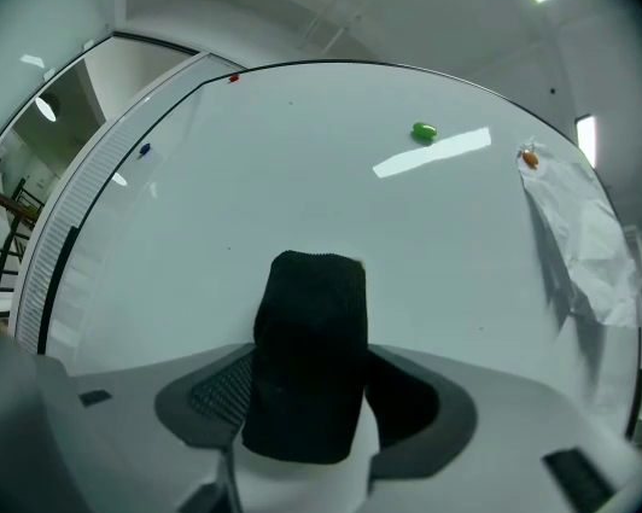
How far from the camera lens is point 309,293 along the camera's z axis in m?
0.097

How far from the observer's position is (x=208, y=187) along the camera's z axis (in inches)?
6.78

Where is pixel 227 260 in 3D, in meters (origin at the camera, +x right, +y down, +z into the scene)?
(-0.076, 0.003, 0.137)

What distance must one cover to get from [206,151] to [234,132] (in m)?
0.049

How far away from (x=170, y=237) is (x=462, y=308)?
265 millimetres

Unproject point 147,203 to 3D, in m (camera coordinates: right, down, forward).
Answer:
(-0.232, -0.073, 0.179)

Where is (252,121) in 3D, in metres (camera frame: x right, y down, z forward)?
(-0.097, -0.200, 0.219)

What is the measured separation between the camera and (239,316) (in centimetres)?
11.9

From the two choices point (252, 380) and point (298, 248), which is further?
point (298, 248)

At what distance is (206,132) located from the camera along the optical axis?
226 mm

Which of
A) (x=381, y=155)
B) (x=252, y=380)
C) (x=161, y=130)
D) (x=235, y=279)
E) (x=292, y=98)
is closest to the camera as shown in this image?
(x=252, y=380)

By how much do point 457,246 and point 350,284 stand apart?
0.098 m

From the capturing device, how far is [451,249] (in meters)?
0.126

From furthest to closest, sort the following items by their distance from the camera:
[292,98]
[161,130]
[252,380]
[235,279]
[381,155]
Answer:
[161,130]
[292,98]
[381,155]
[235,279]
[252,380]

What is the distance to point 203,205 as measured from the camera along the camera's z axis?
0.163 m

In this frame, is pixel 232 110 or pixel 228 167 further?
pixel 232 110

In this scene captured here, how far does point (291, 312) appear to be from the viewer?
95 mm

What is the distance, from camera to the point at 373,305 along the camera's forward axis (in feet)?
0.382

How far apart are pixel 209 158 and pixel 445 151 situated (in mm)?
286

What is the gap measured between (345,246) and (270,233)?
6.1cm

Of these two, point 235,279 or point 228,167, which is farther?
point 228,167

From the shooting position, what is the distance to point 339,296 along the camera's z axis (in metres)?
0.096

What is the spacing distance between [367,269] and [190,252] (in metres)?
0.154
